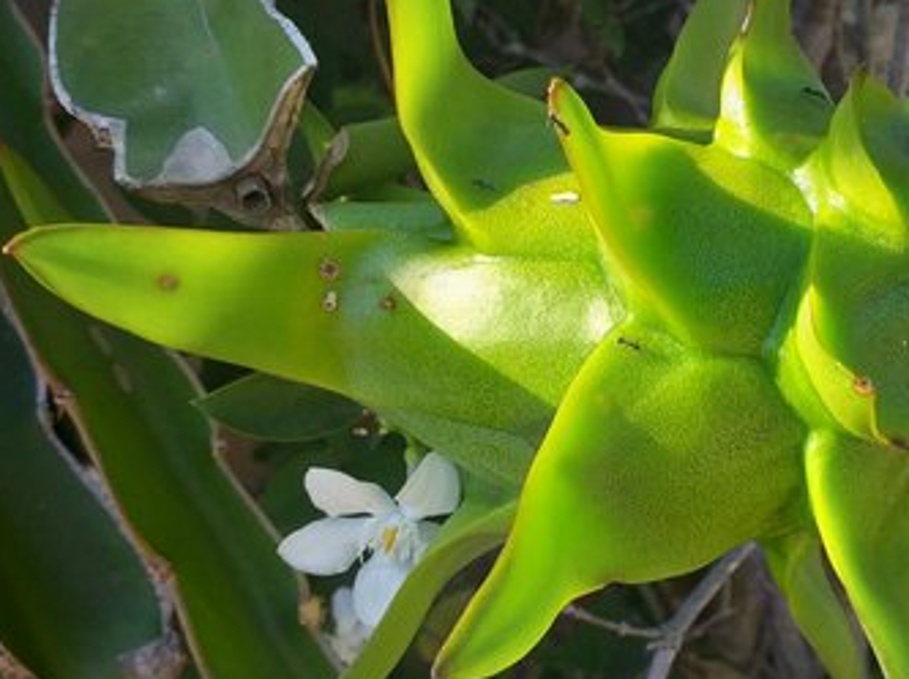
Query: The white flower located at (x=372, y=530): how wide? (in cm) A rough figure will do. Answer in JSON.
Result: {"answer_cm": 3}
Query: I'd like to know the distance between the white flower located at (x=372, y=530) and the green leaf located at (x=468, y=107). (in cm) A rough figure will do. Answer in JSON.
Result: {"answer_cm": 8}
